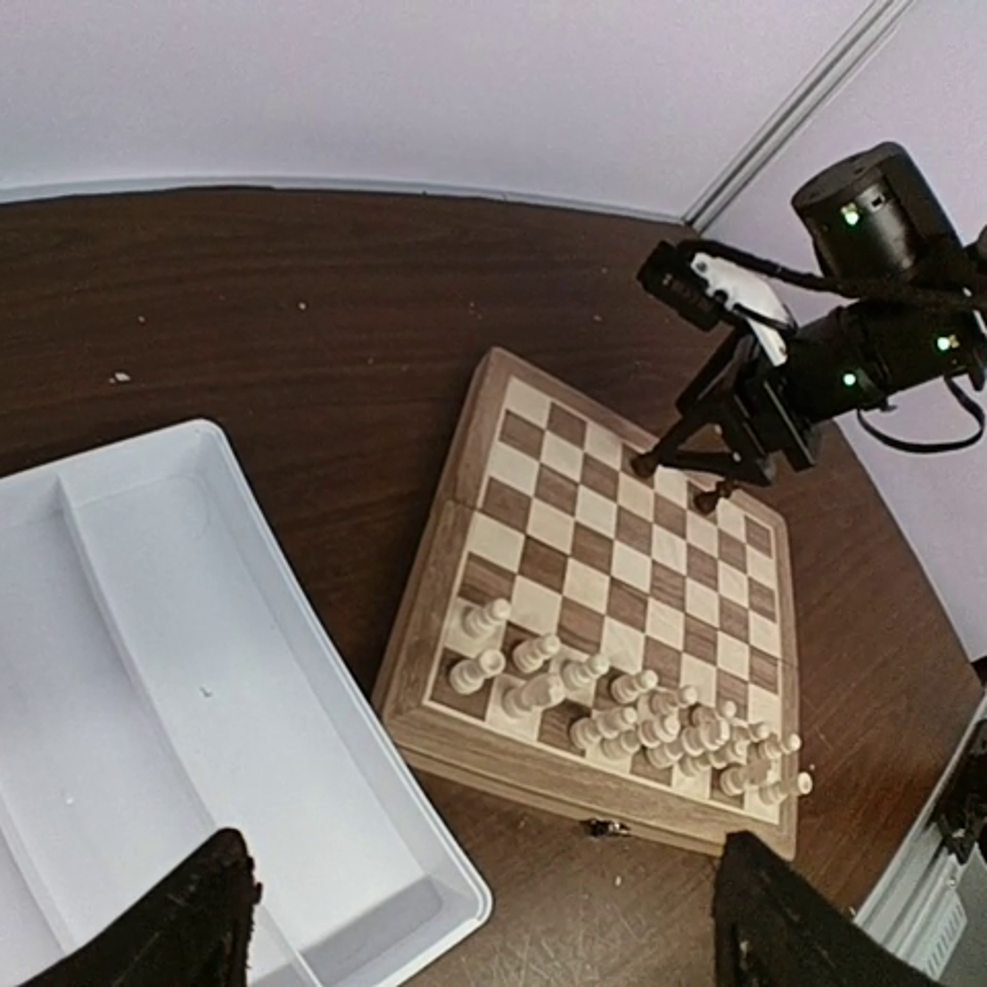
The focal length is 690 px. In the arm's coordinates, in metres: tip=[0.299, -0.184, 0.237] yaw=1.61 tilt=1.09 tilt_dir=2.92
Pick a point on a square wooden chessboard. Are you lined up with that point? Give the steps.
Square wooden chessboard: at (605, 560)
Going straight down, the gripper lands at: (256, 899)
Offset right in the image ≈ 0.180 m
Offset up in the image ≈ 0.209 m
Image right, in the arm's axes = (cos(yaw), sin(yaw)) = (cos(1.61), sin(1.61)) = (-0.039, 0.999)
Image up, in the arm's axes = (-sin(yaw), cos(yaw)) = (-0.999, -0.039)
Move = offset right · image right + offset up · image up = 0.180 · (-0.039, 0.999) + 0.209 · (-0.999, -0.039) = (-0.216, 0.172) m
Goal = tip + move = (0.299, -0.184) + (-0.216, 0.172) = (0.083, -0.012) m
Length of the move = √((-0.216)² + 0.172²) = 0.276 m
Lined up (within 0.02 m)? 0.276 ≥ 0.02, so no
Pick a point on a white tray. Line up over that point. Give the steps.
White tray: at (147, 689)
Going straight down, the gripper lands at: (256, 899)
Offset right in the image ≈ -0.062 m
Offset up in the image ≈ 0.081 m
Image right, in the arm's axes = (cos(yaw), sin(yaw)) = (cos(1.61), sin(1.61)) = (-0.039, 0.999)
Image up, in the arm's axes = (-sin(yaw), cos(yaw)) = (-0.999, -0.039)
Move = offset right · image right + offset up · image up = -0.062 · (-0.039, 0.999) + 0.081 · (-0.999, -0.039) = (-0.079, -0.065) m
Goal = tip + move = (0.299, -0.184) + (-0.079, -0.065) = (0.220, -0.249) m
Length of the move = √((-0.079)² + (-0.065)²) = 0.102 m
Lined up already (within 0.02 m)? 0.102 ≥ 0.02, so no
